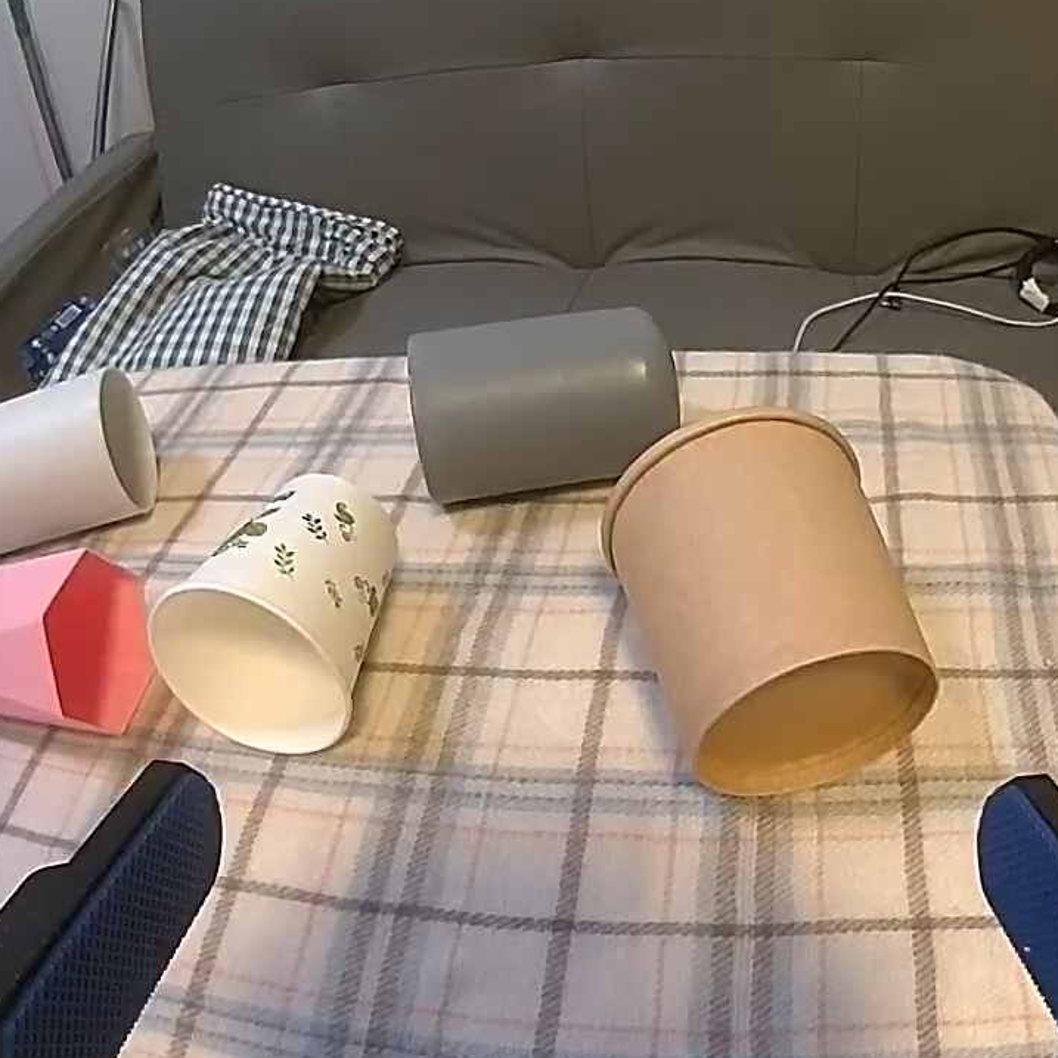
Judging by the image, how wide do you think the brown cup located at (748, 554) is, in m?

It measures about 0.073 m.

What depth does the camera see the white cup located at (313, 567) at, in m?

About 0.277 m.

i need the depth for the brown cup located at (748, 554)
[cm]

Roughly 24.1 cm.

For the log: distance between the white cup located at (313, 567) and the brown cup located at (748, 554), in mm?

Looks like 135 mm.

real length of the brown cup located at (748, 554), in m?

0.117 m or so.

